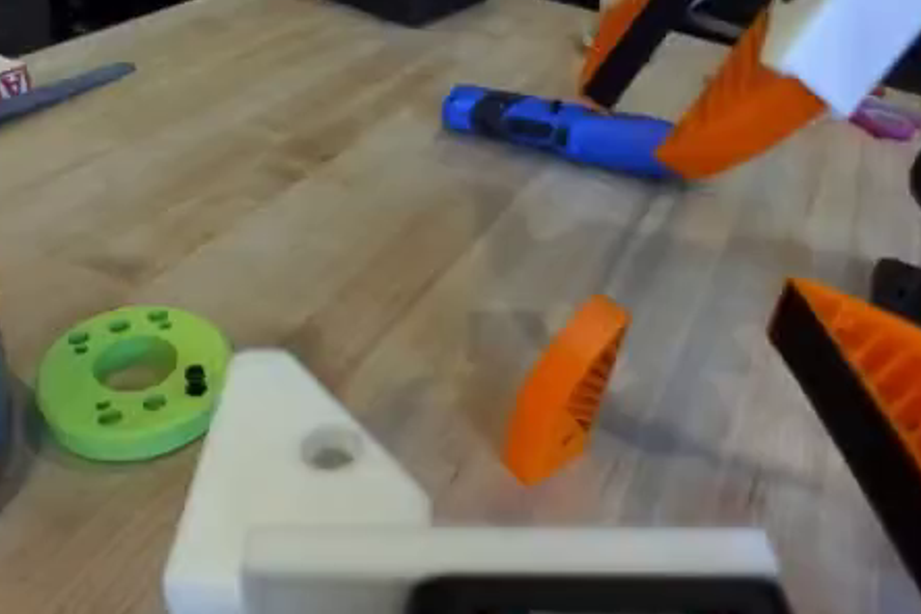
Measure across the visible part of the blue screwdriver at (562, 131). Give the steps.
Actual size ≈ 4.2 cm
Edge pixels: (558, 155), (567, 102)
Apparent size = √((567 − 558)² + (155 − 102)²) = 54 px
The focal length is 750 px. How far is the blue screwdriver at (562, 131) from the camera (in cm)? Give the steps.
Distance from the camera = focal length × actual size ÷ apparent size = 750 × 4.2 ÷ 54 = 58.3 cm
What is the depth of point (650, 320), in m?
0.457
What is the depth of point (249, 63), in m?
0.701
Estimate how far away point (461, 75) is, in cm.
73.0
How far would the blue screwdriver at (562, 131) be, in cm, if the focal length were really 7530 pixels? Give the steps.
Distance from the camera = focal length × actual size ÷ apparent size = 7530 × 4.2 ÷ 54 = 585.7 cm
